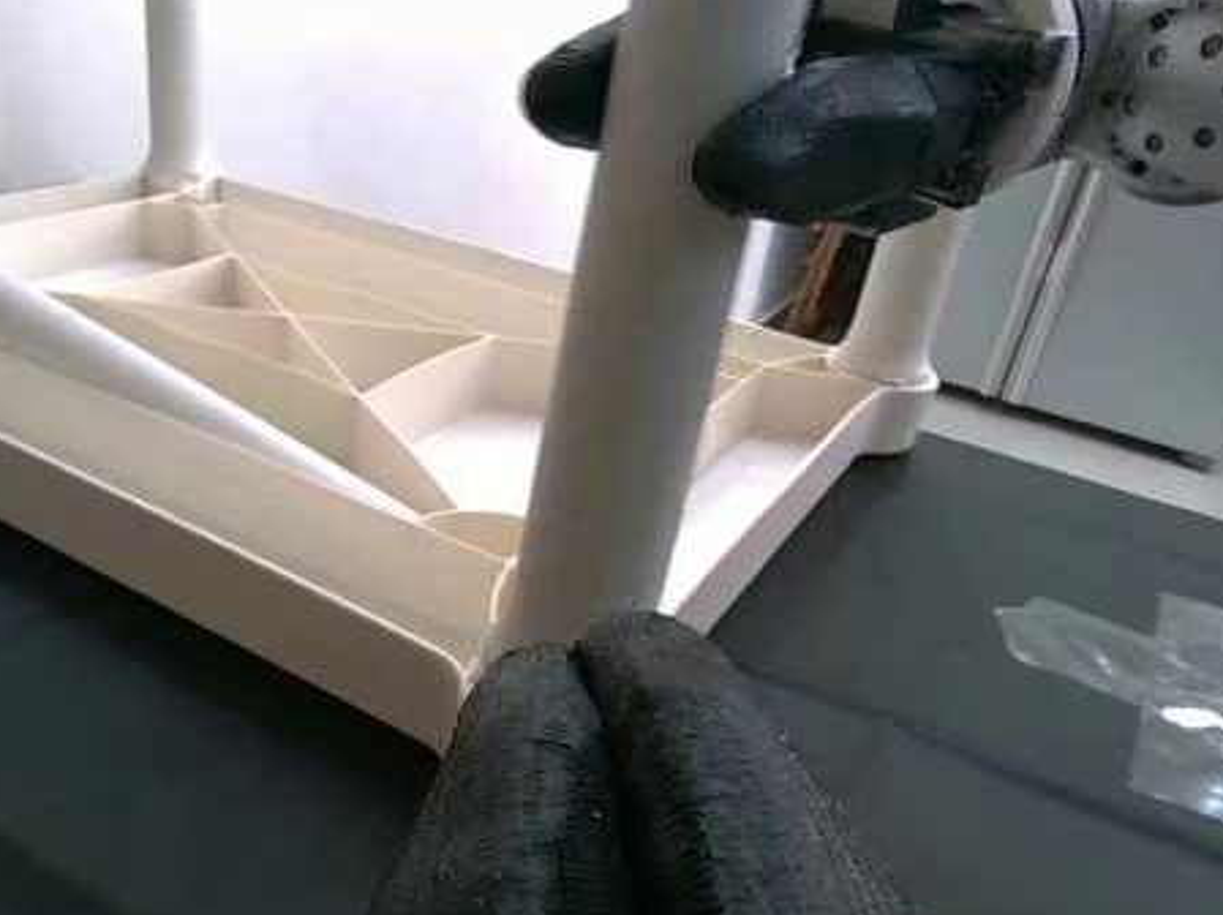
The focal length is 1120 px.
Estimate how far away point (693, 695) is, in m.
0.08
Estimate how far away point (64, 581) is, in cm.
36.4
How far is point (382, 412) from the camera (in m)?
0.45
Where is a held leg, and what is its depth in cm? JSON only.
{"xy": [649, 309], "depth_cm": 22.0}
